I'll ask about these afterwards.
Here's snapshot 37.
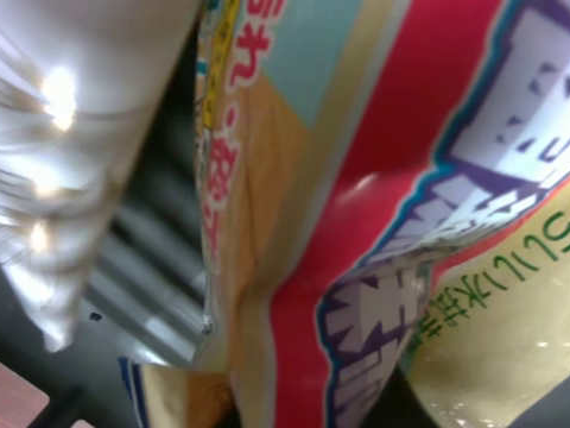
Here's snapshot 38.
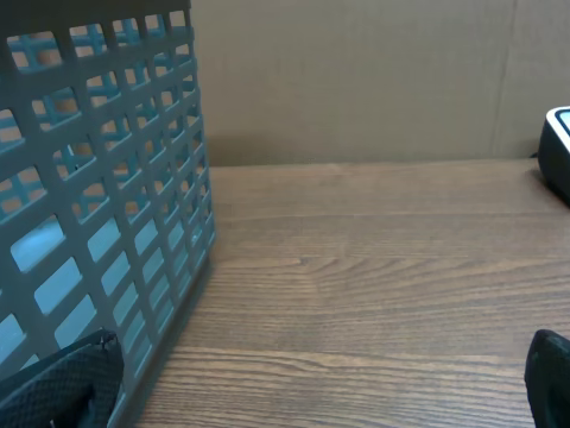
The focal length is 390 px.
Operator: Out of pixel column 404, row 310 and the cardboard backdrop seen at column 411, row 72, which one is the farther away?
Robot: the cardboard backdrop seen at column 411, row 72
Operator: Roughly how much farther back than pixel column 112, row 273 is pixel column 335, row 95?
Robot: ~364 mm
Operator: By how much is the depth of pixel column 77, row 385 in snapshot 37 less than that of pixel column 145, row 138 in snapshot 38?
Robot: 110 mm
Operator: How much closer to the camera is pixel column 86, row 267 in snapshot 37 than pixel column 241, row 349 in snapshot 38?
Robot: 190 mm
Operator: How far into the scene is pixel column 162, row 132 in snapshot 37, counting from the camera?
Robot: ~102 mm
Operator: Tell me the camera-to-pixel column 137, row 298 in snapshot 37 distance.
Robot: ~126 mm
